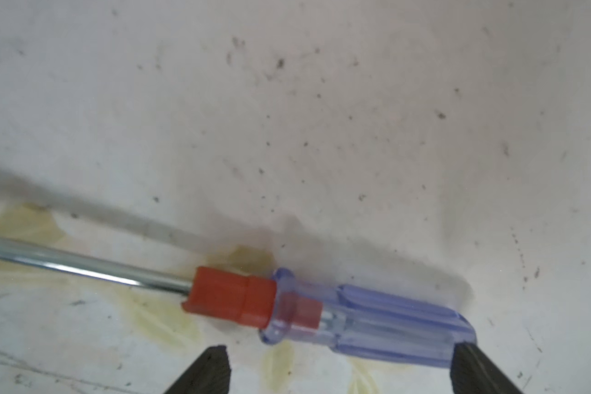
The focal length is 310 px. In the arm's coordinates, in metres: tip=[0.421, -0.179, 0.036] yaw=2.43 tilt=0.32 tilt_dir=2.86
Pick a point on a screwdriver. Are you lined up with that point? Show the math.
Screwdriver: pixel (362, 320)
Where the gripper would land: (337, 353)
Error right in the picture ≈ 0.007 m
Error up in the picture ≈ 0.012 m
Picture right, in the arm's axes = (cos(yaw), sin(yaw)) = (cos(2.43), sin(2.43)) = (-0.757, 0.653)
Picture up, in the arm's axes = (-sin(yaw), cos(yaw)) = (-0.653, -0.757)
Move = error right * picture right + error up * picture up = 0.007 * (-0.757, 0.653) + 0.012 * (-0.653, -0.757) = (-0.013, -0.005) m
New position = tip + move = (0.421, -0.179) + (-0.013, -0.005) = (0.408, -0.184) m
Distance to move = sqrt((-0.013)^2 + (-0.005)^2) = 0.014 m
Lined up (within 0.02 m)? 0.014 < 0.02, so yes
